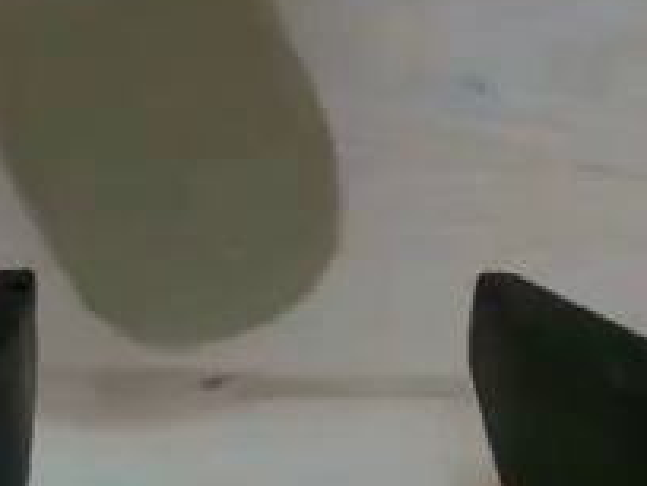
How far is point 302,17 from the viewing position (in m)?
0.178

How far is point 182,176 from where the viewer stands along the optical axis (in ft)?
0.609

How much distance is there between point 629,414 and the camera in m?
0.082

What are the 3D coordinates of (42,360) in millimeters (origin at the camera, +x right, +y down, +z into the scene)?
(-54, 23, 195)

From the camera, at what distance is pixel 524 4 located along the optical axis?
0.189 metres

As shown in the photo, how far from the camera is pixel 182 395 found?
20.7cm

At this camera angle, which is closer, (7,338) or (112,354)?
(7,338)

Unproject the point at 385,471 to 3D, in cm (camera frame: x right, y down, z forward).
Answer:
(1.2, 4.8, 23.0)

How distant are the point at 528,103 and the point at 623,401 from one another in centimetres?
12.2

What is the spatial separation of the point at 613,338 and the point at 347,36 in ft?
0.328

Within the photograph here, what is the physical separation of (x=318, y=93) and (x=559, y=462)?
10.5cm

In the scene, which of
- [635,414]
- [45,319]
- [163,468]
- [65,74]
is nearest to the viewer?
[635,414]

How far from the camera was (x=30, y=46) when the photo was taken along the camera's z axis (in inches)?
6.58

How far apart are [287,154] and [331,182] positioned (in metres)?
0.011

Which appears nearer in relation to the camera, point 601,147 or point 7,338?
point 7,338

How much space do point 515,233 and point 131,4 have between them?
0.292 feet

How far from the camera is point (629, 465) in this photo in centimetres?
8.3

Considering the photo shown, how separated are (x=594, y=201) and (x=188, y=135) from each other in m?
0.083

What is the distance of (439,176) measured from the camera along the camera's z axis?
0.200 meters

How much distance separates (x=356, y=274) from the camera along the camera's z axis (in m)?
0.205

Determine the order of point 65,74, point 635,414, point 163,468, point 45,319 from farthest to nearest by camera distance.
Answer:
point 163,468, point 45,319, point 65,74, point 635,414

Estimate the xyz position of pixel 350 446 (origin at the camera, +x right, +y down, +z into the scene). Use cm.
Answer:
(0.4, 4.2, 22.4)
